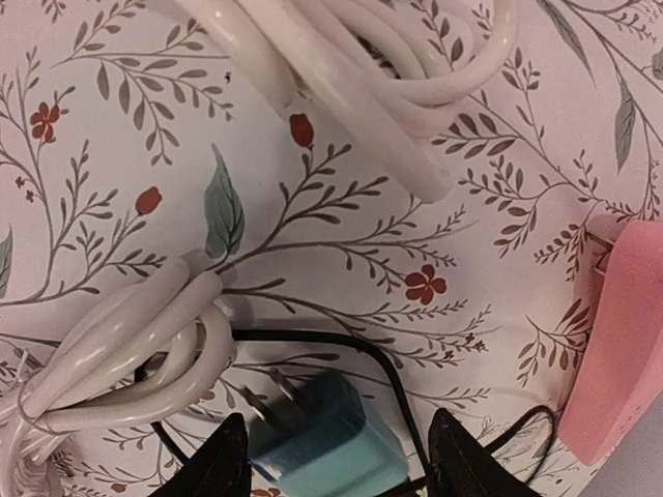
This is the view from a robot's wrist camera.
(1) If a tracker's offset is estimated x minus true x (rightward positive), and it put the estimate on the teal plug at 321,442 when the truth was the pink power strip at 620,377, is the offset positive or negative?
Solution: Negative.
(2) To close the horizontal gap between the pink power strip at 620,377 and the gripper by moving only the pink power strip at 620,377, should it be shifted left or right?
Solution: Left.
